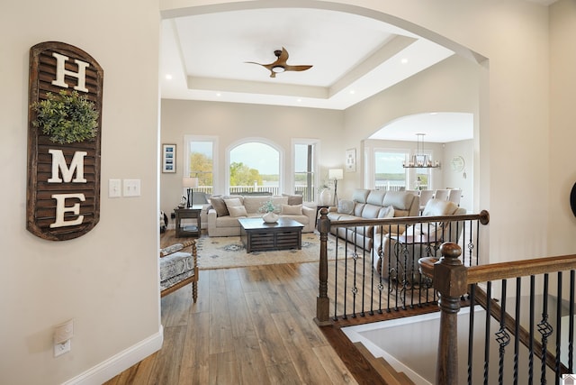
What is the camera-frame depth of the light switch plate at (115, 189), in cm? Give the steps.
Opposite edges: (115, 178), (115, 197)
Physical span parallel to the image plane ≈ 12.2 cm
Span in pixels = 197 - 178 = 19 px
Focal length ≈ 280 px
Depth = focal length × physical span / span in pixels = 280 × 12.2 / 19 = 179.8 cm
